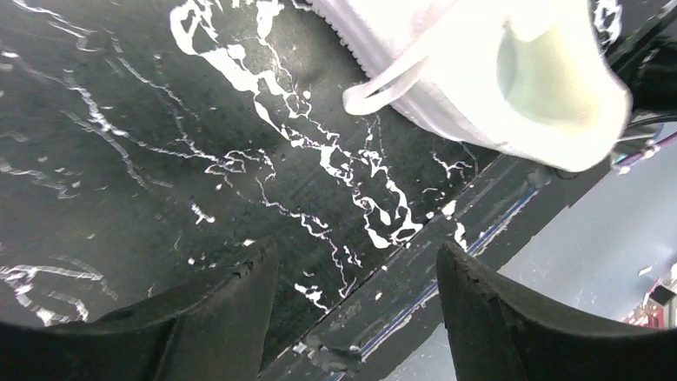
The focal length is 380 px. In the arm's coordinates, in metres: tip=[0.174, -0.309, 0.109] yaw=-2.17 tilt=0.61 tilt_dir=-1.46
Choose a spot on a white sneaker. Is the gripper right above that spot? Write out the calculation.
White sneaker: at (480, 59)
Going straight down, the gripper lands at: (281, 160)
Offset right in the picture ≈ 0.063 m
Offset up in the picture ≈ 0.064 m
Picture right, in the arm's axes = (cos(yaw), sin(yaw)) = (cos(-2.17), sin(-2.17)) = (-0.564, -0.826)
Picture up, in the arm's axes = (-sin(yaw), cos(yaw)) = (0.826, -0.564)
Move = offset right × picture right + offset up × picture up = 0.063 × (-0.564, -0.826) + 0.064 × (0.826, -0.564) = (0.017, -0.088) m
New position = tip + move = (0.174, -0.309) + (0.017, -0.088) = (0.191, -0.397) m
Distance to move = √(0.017² + (-0.088)²) = 0.090 m
Lined up (within 0.02 m)? 0.090 ≥ 0.02, so no
